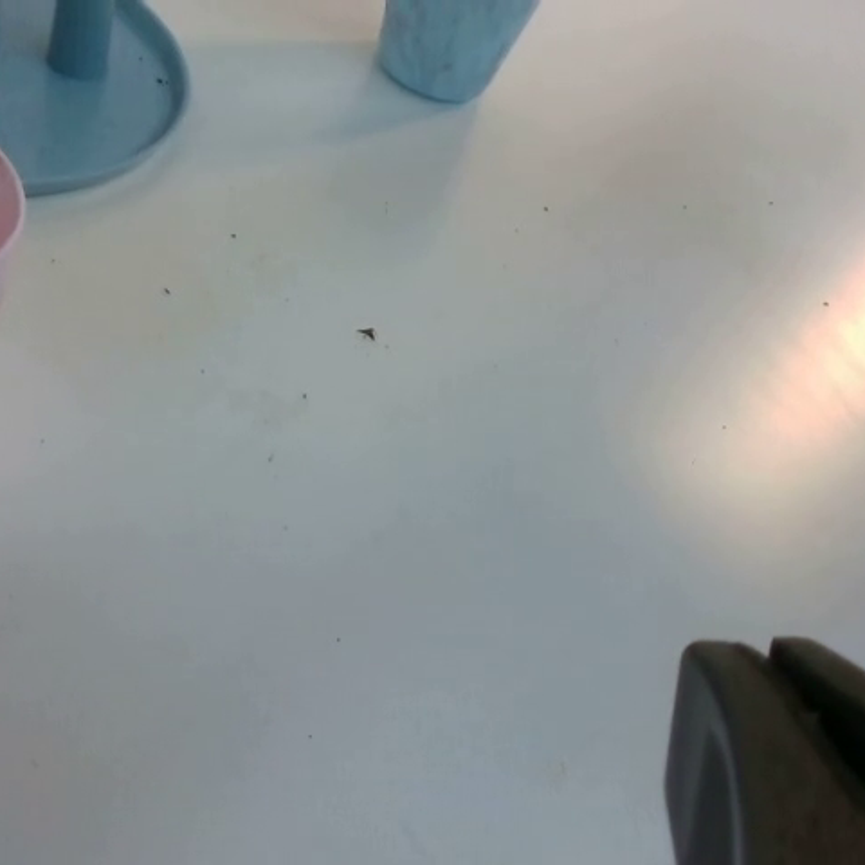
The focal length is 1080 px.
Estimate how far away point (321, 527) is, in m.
0.34
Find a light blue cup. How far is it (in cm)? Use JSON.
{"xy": [442, 45], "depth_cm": 51.8}
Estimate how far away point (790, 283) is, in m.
0.52
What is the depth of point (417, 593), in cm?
33.3
